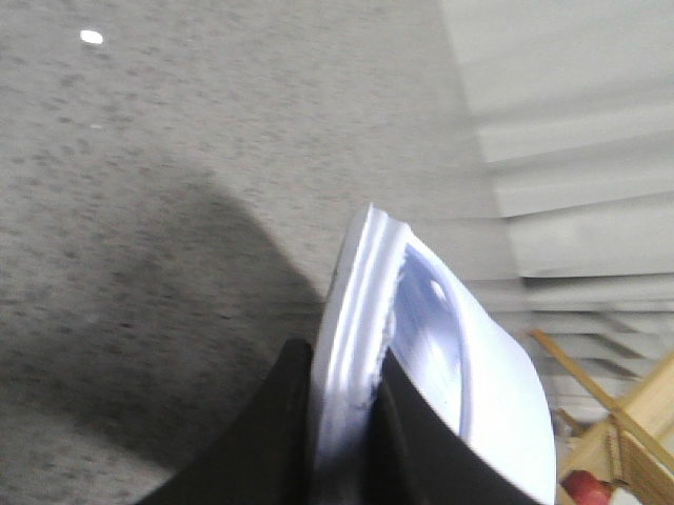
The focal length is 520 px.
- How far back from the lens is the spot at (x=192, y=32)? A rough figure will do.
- about 8in
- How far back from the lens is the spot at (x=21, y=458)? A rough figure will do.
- about 5in
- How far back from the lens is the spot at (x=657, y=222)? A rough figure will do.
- about 30in
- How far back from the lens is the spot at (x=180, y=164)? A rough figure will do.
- about 8in
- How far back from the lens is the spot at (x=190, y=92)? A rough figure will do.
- about 8in
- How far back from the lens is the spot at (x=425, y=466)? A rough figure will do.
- about 3in
